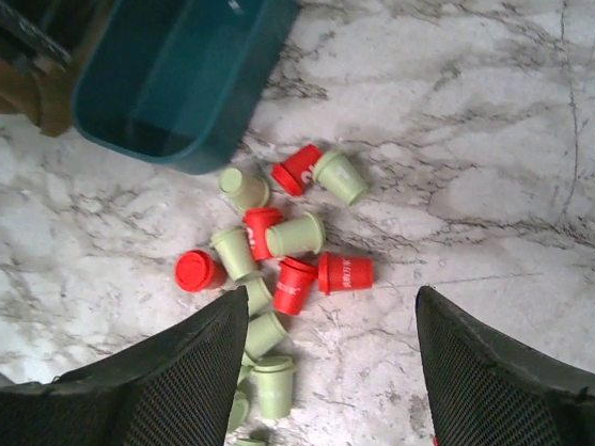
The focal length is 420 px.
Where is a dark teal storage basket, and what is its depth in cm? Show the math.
Position in the image: (168, 93)
Edge pixels: (107, 28), (259, 97)
Span in pixels = √((259 − 107)² + (97 − 28)²) = 167 px
True span ≈ 16.3 cm
Distance from the camera = focal length × true span ÷ span in pixels = 420 × 16.3 ÷ 167 = 41.0 cm
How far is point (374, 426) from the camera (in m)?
0.329
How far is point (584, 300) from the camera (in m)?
0.309
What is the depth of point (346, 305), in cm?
35.4
